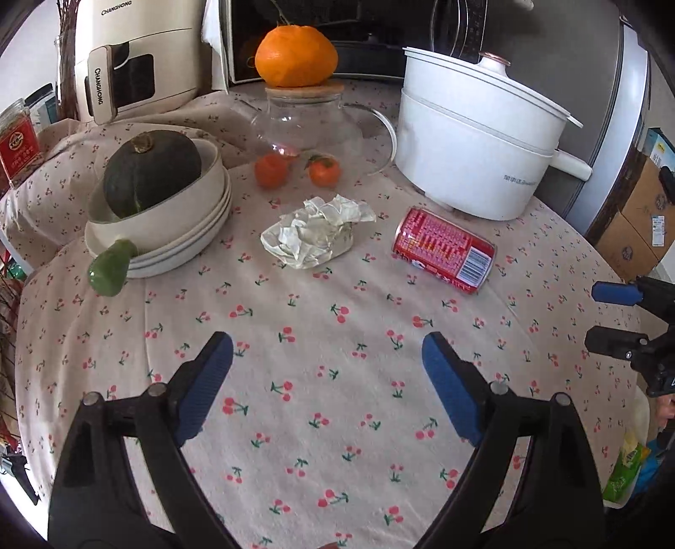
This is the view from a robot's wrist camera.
At what distance from the camera does the red can @ (445, 256) appear? Roughly is fine. Use a full sentence.
The z-distance from the camera to the red can @ (445, 256) is 189mm.
How far apart are the crumpled white paper @ (317, 237) and the cherry-print tablecloth @ (338, 422) in real space, point to point? Roughly is fine. Use a full sentence.
In the real scene, the crumpled white paper @ (317, 237) and the cherry-print tablecloth @ (338, 422) are separated by 131mm, point to point.
Find the depth of the crumpled white paper @ (317, 237). Roughly is fine. Use a full sentence.
The estimated depth of the crumpled white paper @ (317, 237) from the camera is 193mm.
What's the depth to the cherry-print tablecloth @ (338, 422)? Roughly is fine. Use a full sentence.
As far as I can tell, the cherry-print tablecloth @ (338, 422) is 140mm from the camera.
How far from the camera would you say the spot at pixel (265, 398) is? Roughly is fine. Use a full sentence.
The spot at pixel (265, 398) appears at a camera distance of 148mm.
